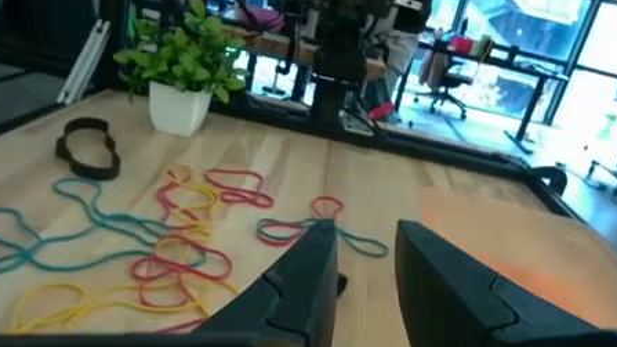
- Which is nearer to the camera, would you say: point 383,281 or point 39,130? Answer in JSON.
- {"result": "point 383,281"}
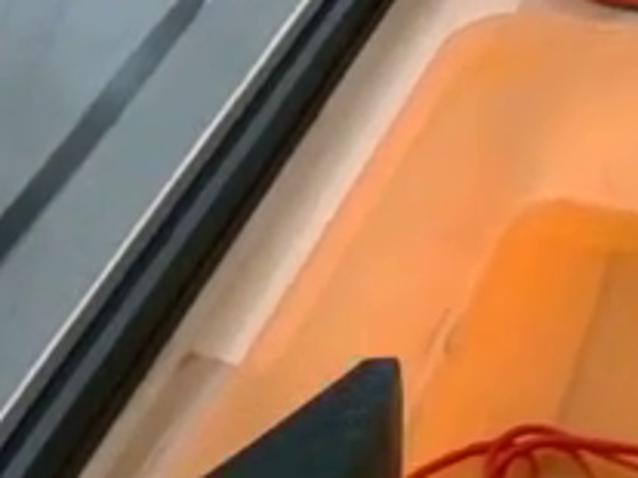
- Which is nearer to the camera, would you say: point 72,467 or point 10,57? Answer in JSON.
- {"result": "point 72,467"}
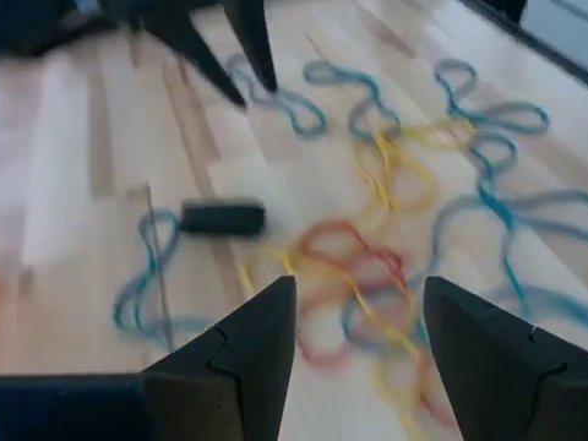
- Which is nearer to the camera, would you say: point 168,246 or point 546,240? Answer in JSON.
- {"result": "point 546,240"}
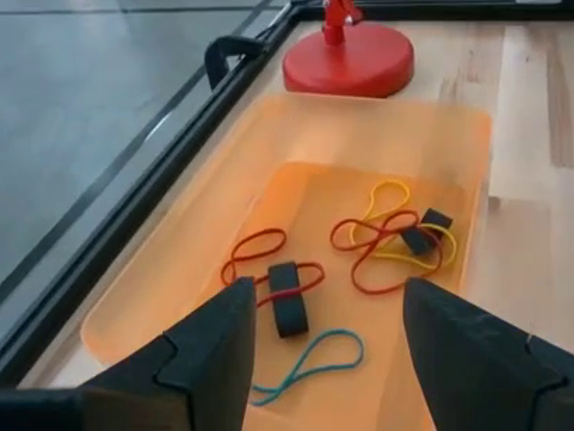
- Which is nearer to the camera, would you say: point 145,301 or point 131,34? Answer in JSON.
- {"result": "point 145,301"}
